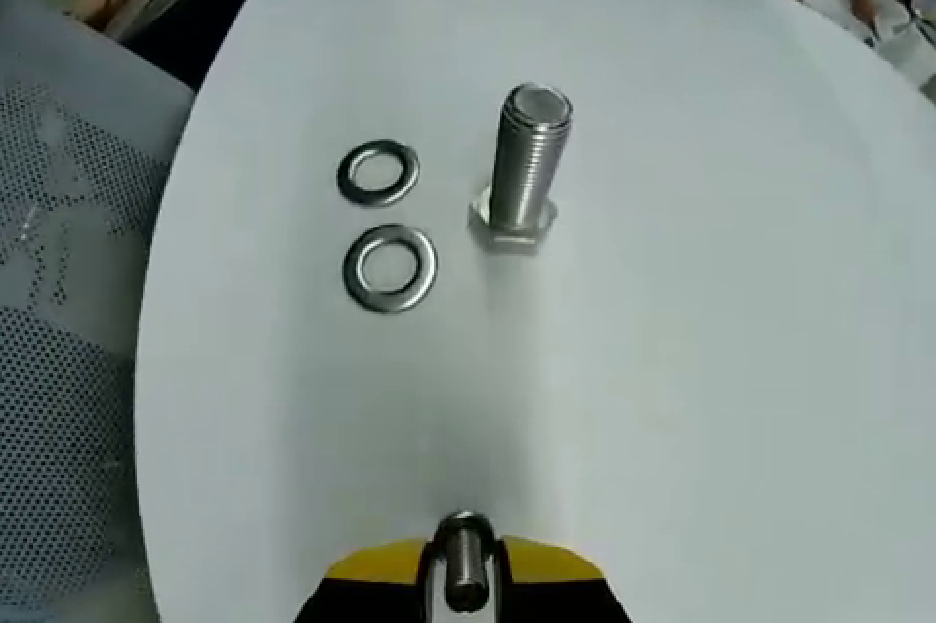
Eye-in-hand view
the small silver steel washer at <385, 301> width (cm) ... 3.6
